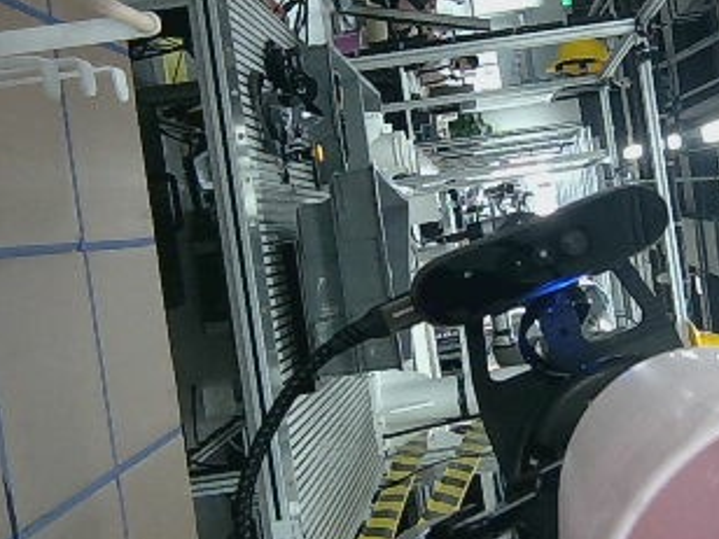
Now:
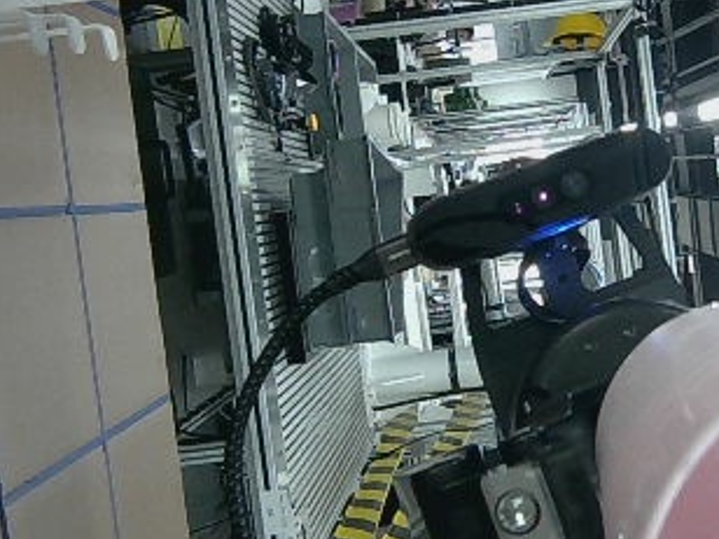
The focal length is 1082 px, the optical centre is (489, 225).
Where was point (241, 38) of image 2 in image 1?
[247, 72]
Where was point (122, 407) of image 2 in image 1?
[134, 441]
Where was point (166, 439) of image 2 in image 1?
[179, 474]
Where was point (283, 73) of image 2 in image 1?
[289, 105]
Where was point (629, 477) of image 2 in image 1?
moved
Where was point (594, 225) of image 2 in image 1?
moved
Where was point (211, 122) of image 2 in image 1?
[218, 156]
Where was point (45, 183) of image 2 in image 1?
[57, 221]
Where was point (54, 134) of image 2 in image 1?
[65, 172]
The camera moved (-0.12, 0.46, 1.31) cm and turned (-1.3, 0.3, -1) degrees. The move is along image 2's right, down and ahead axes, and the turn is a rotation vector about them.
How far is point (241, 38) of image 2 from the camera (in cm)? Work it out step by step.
Match in image 1: (247, 72)
Lens distortion: small
Without the rotation = (247, 72) rotated by (1.3, -0.3, 1) degrees = (243, 42)
Shift in y = 42 - 38 = 4 px, too small to triangulate
Depth ≈ 205.9 cm
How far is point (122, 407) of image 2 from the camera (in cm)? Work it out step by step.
Match in image 1: (134, 441)
Lens distortion: small
Without the rotation = (134, 441) rotated by (1.3, -0.3, 1) degrees = (126, 410)
Shift in x = 126 - 122 = 4 px, too small to triangulate
Depth ≈ 118.9 cm
